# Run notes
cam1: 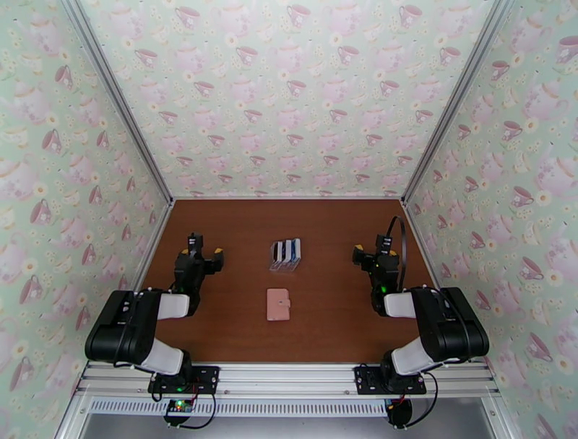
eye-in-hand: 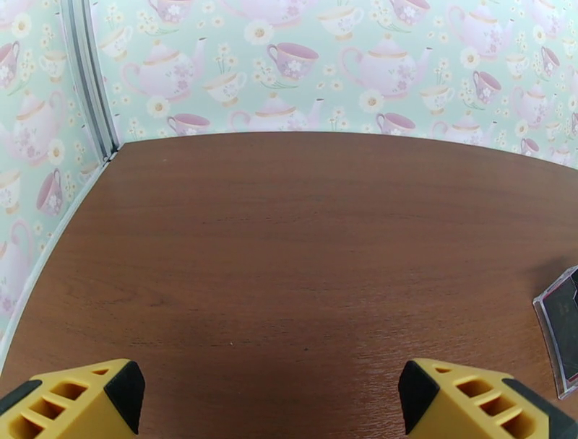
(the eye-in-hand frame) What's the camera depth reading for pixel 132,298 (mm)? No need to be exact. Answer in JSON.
{"value_mm": 210}
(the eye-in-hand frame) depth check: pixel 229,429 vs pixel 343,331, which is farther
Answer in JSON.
{"value": "pixel 343,331"}
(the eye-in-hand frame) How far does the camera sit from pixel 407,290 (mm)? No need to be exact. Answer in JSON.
{"value_mm": 212}
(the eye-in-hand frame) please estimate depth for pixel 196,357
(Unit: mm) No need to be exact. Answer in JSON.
{"value_mm": 179}
